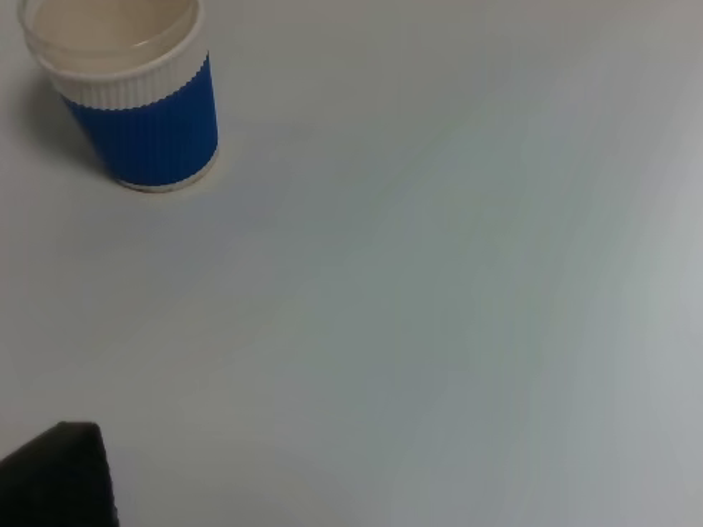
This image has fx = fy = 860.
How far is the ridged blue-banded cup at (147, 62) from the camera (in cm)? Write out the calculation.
Real size ~ 6.6 cm
Edges: (57, 92), (205, 43)
Apparent size = sqrt((205 - 57)**2 + (92 - 43)**2) = 156 px
Distance from the camera = focal length * real size / apparent size = 860 * 6.6 / 156 = 36.4 cm
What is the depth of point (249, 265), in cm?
41.0
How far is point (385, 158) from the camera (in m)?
0.46
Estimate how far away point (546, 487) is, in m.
0.35
